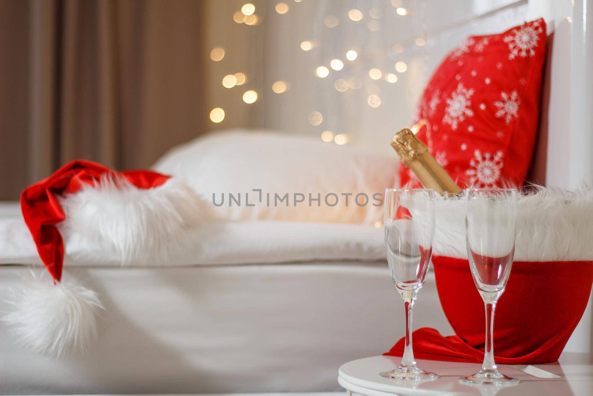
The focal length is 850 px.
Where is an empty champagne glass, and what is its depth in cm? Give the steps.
Pixel: (490, 263)
Opposite edges: (488, 382), (492, 190)
Apparent span = √((492 - 488)² + (382 - 190)²) = 192 px
True span ≈ 22.9 cm
Depth = focal length · true span / apparent span = 850 · 22.9 / 192 = 101.4 cm
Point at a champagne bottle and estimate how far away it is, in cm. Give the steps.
Pixel: (422, 162)
Opposite edges: (397, 133), (450, 193)
Apparent span = √((450 - 397)² + (193 - 133)²) = 80 px
True span ≈ 11.0 cm
Depth = focal length · true span / apparent span = 850 · 11.0 / 80 = 116.9 cm
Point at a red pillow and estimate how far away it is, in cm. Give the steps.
Pixel: (485, 108)
Opposite edges: (455, 180), (522, 25)
Apparent span = √((522 - 455)² + (180 - 25)²) = 169 px
True span ≈ 29.3 cm
Depth = focal length · true span / apparent span = 850 · 29.3 / 169 = 147.4 cm
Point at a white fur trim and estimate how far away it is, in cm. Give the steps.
Pixel: (132, 217)
Opposite edges: (66, 217), (208, 216)
Apparent span = √((208 - 66)² + (217 - 216)²) = 142 px
True span ≈ 22.9 cm
Depth = focal length · true span / apparent span = 850 · 22.9 / 142 = 137.1 cm
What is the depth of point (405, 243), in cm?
103.1
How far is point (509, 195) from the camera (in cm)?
101.6
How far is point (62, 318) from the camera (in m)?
1.31
